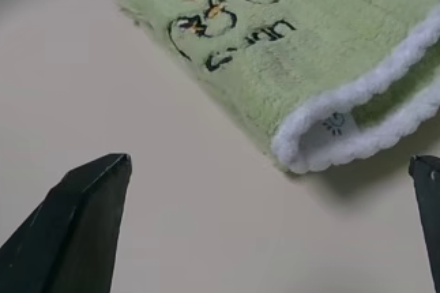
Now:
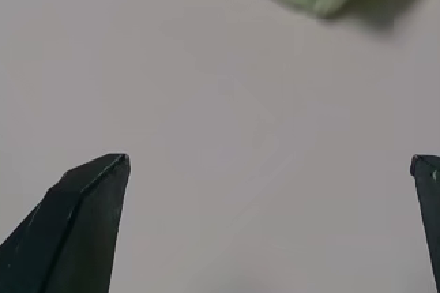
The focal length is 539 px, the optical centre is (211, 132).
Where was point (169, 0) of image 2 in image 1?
hidden
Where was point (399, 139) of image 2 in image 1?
out of view
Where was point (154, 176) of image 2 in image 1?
[253, 205]
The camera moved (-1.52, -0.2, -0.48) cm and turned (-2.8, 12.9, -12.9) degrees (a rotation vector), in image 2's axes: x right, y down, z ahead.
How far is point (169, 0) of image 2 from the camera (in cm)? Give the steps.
Same point in image 1: hidden, so can't triangulate
Depth by eye ≈ 29.8 cm
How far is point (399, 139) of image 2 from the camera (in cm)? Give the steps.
Same point in image 1: out of view, so can't triangulate
Depth by eye ≈ 24.3 cm
